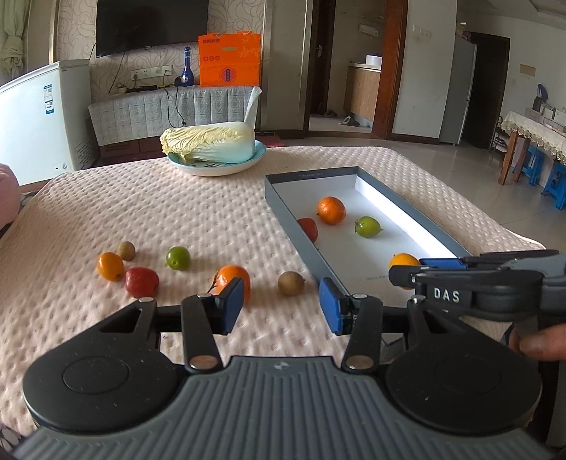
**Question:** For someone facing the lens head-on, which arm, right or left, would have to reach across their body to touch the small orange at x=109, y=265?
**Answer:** left

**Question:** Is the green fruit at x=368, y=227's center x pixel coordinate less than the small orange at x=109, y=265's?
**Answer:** no

